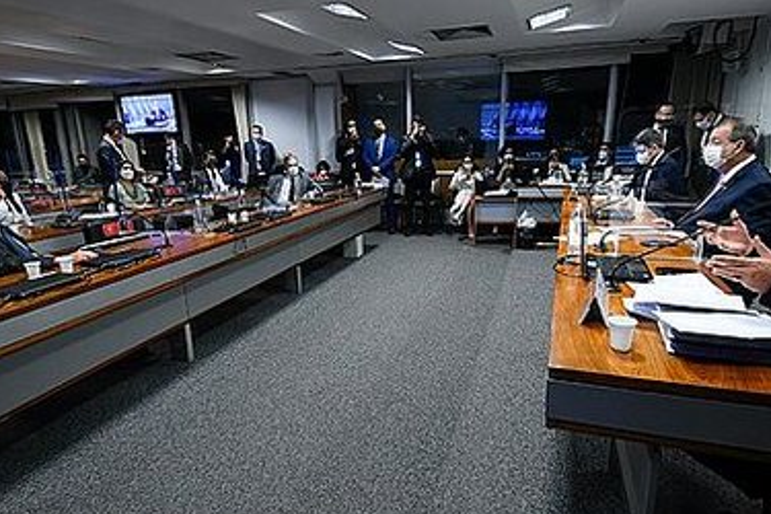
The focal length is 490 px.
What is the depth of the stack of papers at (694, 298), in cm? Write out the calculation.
Edges: (624, 304), (740, 296)
Real span ~ 37.1 cm
Span in pixels = sqrt((740 - 624)**2 + (304 - 296)**2) = 116 px
Distance from the camera = focal length * real span / span in pixels = 490 * 37.1 / 116 = 156.7 cm
